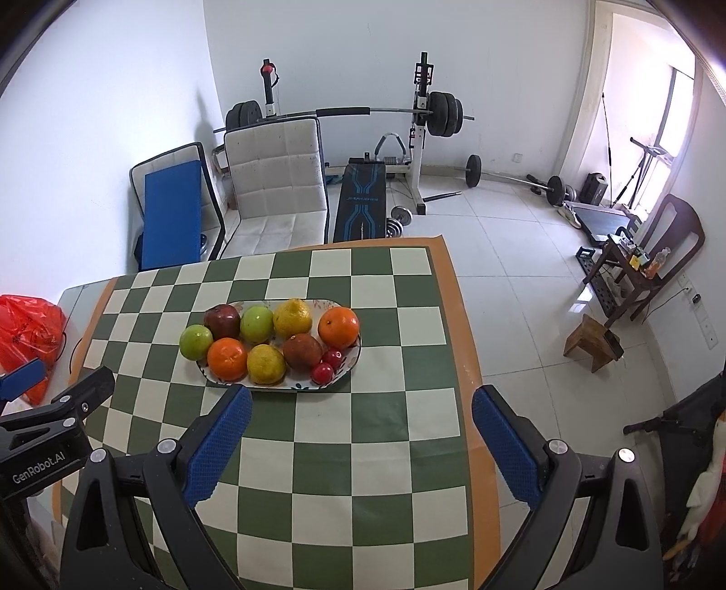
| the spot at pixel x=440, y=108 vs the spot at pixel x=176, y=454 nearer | The spot at pixel x=176, y=454. |
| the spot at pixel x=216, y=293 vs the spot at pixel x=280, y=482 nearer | The spot at pixel x=280, y=482. |
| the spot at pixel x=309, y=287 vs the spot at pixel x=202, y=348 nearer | The spot at pixel x=202, y=348. |
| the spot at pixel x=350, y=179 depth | 171.3 cm. |
